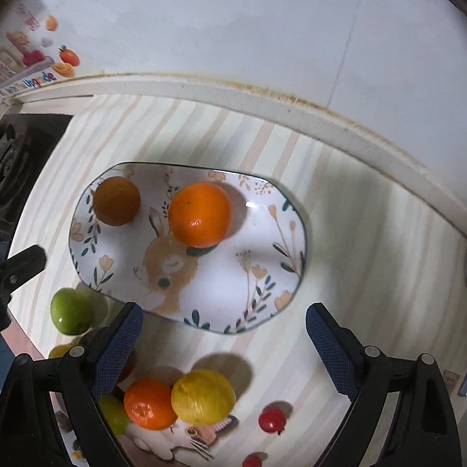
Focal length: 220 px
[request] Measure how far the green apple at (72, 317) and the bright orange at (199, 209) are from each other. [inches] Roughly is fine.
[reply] 7
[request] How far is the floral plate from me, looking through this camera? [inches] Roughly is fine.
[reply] 8
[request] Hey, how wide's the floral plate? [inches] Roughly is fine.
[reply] 6
